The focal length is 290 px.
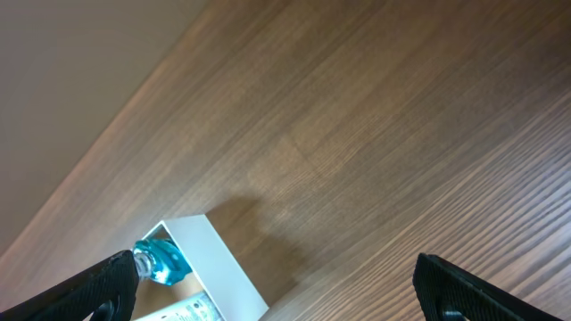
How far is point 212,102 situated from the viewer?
512mm

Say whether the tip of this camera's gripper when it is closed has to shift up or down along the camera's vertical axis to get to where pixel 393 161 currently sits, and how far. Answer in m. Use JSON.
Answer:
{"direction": "up", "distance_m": 0.031}

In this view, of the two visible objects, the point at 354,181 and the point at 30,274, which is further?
the point at 30,274

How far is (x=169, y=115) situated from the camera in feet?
1.77

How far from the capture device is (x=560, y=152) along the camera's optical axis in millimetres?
348

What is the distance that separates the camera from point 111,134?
0.58 meters

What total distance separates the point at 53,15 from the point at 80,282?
0.47m

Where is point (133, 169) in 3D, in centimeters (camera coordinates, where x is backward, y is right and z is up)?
(-55.4, -28.8, -2.0)

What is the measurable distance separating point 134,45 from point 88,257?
417mm

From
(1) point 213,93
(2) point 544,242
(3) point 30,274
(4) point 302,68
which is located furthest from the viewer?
(3) point 30,274

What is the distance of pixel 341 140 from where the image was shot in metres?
0.43

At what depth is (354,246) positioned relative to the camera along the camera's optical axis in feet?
1.35

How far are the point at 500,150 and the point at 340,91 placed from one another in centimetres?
22.5

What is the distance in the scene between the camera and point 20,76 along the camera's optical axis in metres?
0.42

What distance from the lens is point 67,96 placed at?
48.8cm

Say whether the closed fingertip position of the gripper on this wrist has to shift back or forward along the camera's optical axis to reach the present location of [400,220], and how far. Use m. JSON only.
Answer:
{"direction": "forward", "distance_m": 0.302}

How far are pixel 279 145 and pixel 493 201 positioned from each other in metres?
0.30

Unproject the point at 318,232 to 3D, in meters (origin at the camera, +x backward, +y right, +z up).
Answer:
(-0.431, 0.052, -0.108)

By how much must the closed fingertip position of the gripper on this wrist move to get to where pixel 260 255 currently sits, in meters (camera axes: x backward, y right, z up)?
(-0.360, -0.034, -0.116)

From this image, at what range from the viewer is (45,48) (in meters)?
0.41

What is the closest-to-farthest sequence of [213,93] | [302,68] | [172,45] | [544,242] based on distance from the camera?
[544,242]
[302,68]
[213,93]
[172,45]

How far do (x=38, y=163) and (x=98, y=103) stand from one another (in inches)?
6.53

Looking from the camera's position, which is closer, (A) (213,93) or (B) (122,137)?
(A) (213,93)

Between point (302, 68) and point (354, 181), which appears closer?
point (354, 181)

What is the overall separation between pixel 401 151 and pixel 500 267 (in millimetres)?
185

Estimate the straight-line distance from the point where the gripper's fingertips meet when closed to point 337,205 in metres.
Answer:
0.34

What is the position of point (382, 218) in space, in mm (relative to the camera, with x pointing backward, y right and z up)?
(-404, 139, -82)
